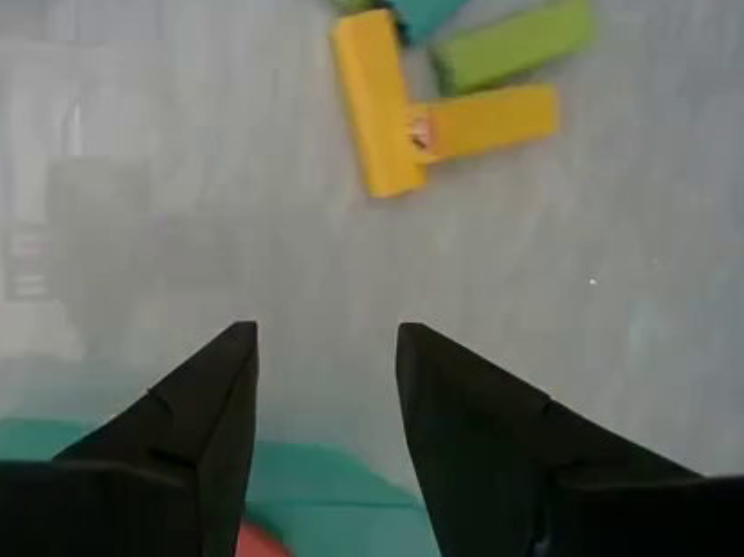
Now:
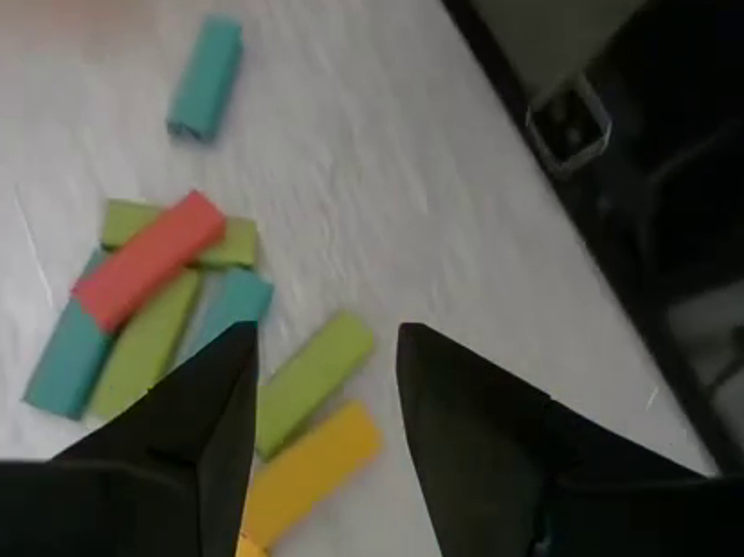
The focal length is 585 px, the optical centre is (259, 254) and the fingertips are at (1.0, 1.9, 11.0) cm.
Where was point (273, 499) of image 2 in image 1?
[460, 127]
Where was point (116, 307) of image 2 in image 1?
out of view
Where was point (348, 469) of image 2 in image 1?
[526, 136]
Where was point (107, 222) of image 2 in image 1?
out of view
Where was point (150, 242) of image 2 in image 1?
out of view
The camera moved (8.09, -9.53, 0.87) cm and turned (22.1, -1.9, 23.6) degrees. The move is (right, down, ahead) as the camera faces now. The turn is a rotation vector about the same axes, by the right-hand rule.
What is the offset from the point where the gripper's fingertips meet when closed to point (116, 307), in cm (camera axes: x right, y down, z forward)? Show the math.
In image 1: out of view, so can't triangulate
Estimated depth ≈ 25.0 cm
Right of the camera = (x - centre x) * depth / focal length = (116 - 259) * 25.0 / 585 = -6.1 cm
Down from the camera = (y - centre y) * depth / focal length = (307 - 254) * 25.0 / 585 = 2.3 cm
Offset = (right, down, depth) - fingertips = (-6.1, 2.3, 25.0) - (1.0, 1.9, 11.0) = (-7.1, 0.4, 14.0) cm
Would the fingertips close on that exact spot? no
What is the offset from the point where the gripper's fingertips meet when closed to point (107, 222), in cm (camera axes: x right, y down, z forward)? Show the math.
In image 1: out of view, so can't triangulate
Estimated depth ≈ 28.1 cm
Right of the camera = (x - centre x) * depth / focal length = (107 - 259) * 28.1 / 585 = -7.3 cm
Down from the camera = (y - centre y) * depth / focal length = (222 - 254) * 28.1 / 585 = -1.5 cm
Offset = (right, down, depth) - fingertips = (-7.3, -1.5, 28.1) - (1.0, 1.9, 11.0) = (-8.3, -3.4, 17.1) cm
Would the fingertips close on that exact spot? no
